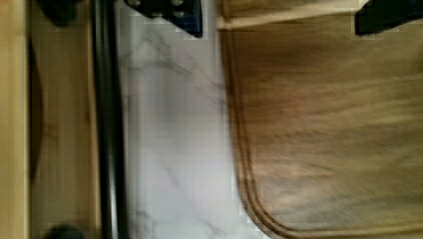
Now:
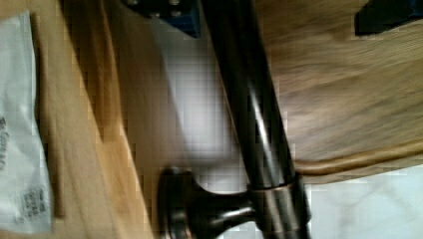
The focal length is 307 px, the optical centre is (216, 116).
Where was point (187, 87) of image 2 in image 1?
[213, 161]
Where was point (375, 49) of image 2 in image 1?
[339, 157]
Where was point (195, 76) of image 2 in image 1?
[220, 155]
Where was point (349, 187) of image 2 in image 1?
out of view
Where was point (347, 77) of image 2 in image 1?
[320, 172]
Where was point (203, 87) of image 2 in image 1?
[224, 163]
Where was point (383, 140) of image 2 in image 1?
[341, 220]
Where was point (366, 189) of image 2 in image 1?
out of view
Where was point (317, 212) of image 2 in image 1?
out of view
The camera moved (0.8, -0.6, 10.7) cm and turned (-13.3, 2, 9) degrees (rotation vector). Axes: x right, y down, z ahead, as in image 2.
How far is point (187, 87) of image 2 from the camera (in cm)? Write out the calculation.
Same point in image 1: (213, 161)
Lens distortion: small
With the camera's turn undone = (213, 161) rotated by (13.3, -2, -9) degrees = (204, 90)
Disparity in x = 204 - 187 = 17 px
Pixels from centre = 204 - 216 = -12 px
Depth = (focal length × move right - pixels from centre × move ahead) / disparity = (307 × 0.8 - (-12) × 10.7) / 17 = (245.6 - (-128.4)) / 17 = 374 / 17 = 22.0 cm
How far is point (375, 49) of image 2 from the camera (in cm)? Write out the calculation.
Same point in image 1: (339, 157)
Lens distortion: small
With the camera's turn undone = (339, 157) rotated by (13.3, -2, -9) degrees = (326, 67)
Disparity in x = 326 - 375 = -49 px
Pixels from centre = 326 - 216 = 110 px
Depth = (focal length × move right - pixels from centre × move ahead) / disparity = (307 × 0.8 - 110 × 10.7) / (-49) = (245.6 - 1177) / (-49) = -931.4 / (-49) = 19.0 cm
